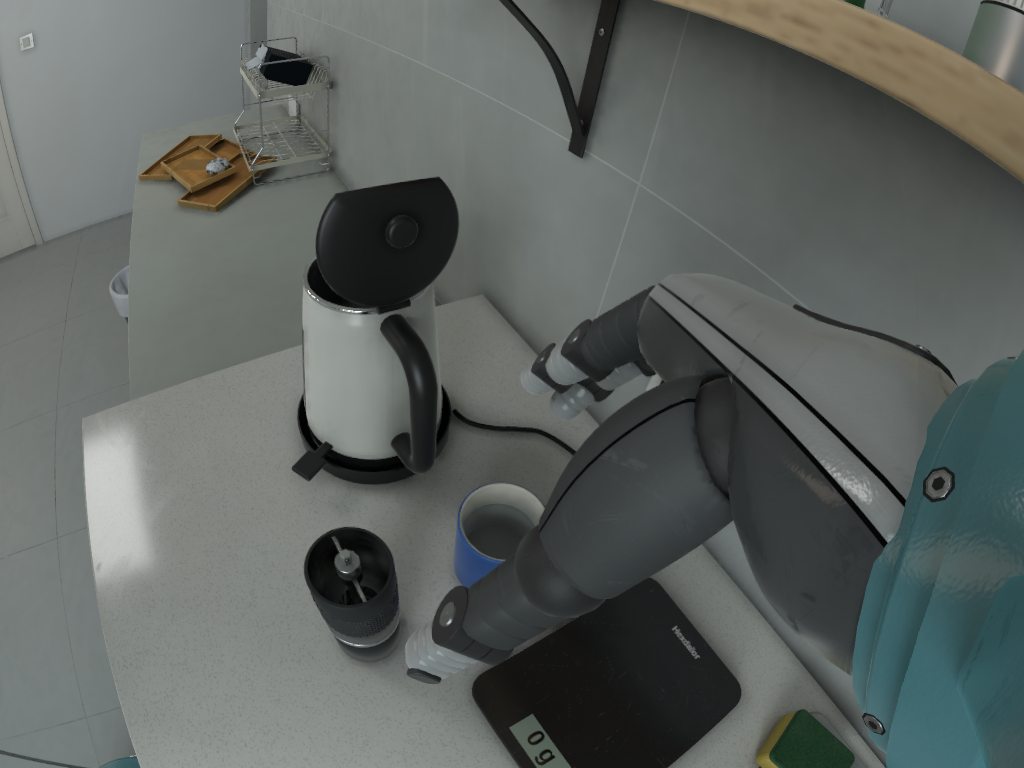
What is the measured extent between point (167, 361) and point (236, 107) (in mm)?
2614

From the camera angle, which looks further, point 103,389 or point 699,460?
point 103,389

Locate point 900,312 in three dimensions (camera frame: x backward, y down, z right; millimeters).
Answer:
(-294, -51, 276)

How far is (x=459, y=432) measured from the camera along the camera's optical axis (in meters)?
0.606

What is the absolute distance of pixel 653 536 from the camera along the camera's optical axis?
8.4 centimetres

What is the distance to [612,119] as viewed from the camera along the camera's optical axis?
46.7 cm

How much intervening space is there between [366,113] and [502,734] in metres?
1.136

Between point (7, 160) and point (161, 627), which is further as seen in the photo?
point (7, 160)

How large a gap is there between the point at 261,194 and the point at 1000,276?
1.413 m

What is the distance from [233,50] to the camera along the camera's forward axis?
223.4 centimetres

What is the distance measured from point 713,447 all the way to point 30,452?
222.6cm

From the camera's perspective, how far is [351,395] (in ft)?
1.522

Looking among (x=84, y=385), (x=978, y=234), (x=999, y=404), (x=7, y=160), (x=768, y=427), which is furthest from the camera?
(x=7, y=160)

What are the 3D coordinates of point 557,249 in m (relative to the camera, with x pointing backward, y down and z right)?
(-0.613, -0.163, 0.055)

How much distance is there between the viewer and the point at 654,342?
113 mm

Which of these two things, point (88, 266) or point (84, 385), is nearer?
point (84, 385)

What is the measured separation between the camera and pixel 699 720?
385mm

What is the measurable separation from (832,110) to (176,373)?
91.7 centimetres

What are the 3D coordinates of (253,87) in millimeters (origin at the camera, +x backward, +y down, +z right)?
(-1065, -763, -665)

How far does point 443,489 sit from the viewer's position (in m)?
0.548

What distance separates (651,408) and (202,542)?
522mm

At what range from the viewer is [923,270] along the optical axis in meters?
0.269

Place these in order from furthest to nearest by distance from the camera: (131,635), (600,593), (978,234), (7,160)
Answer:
(7,160) > (131,635) > (978,234) > (600,593)
